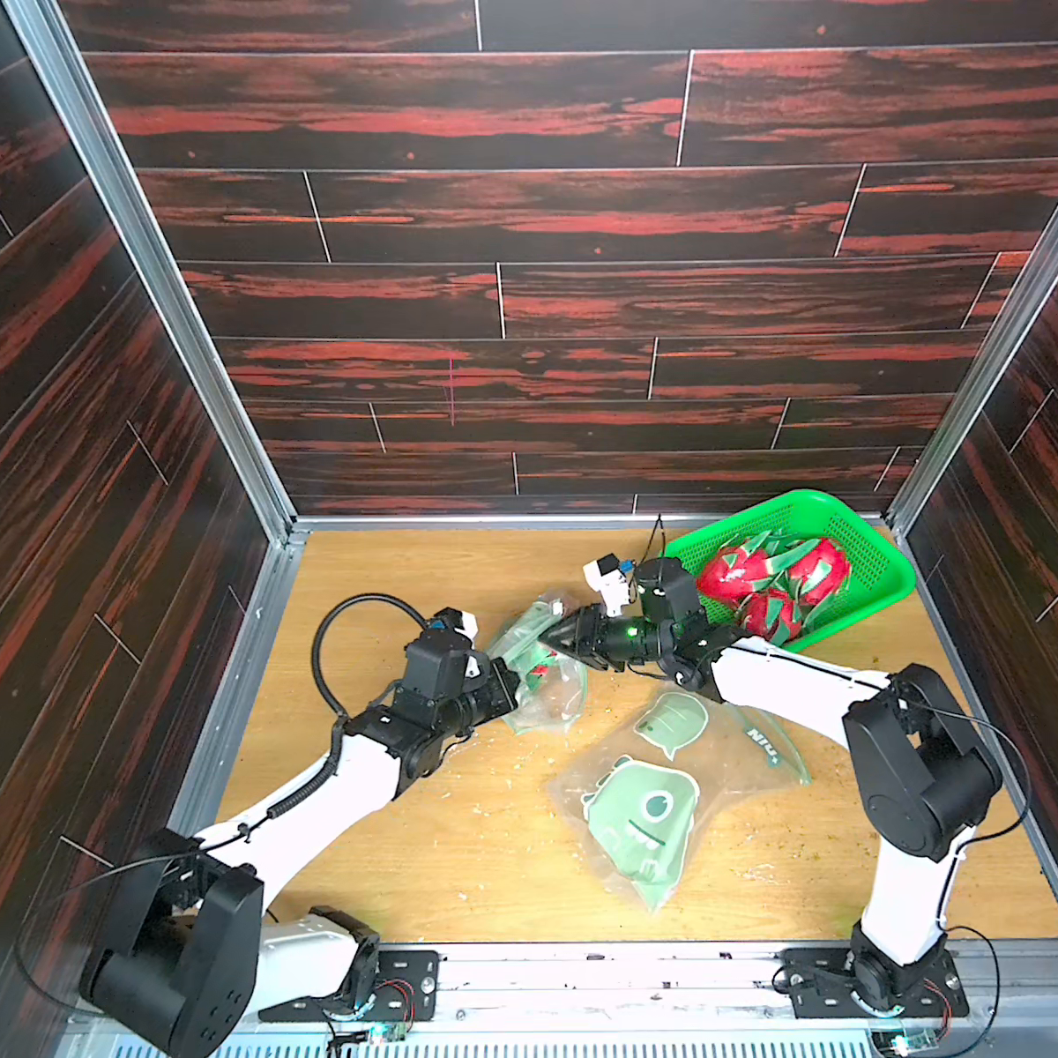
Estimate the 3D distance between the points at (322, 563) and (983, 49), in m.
1.150
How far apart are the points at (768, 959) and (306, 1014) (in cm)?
54.4
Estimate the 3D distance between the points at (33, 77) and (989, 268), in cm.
118.2
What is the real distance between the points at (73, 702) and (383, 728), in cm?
40.8
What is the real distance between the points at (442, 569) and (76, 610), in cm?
54.4
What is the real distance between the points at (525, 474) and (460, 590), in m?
0.244
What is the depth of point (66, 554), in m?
0.732
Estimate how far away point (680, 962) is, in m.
0.783
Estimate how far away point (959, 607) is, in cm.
108.9
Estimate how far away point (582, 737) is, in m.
0.952
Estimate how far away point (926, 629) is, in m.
1.123
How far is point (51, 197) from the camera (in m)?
0.726
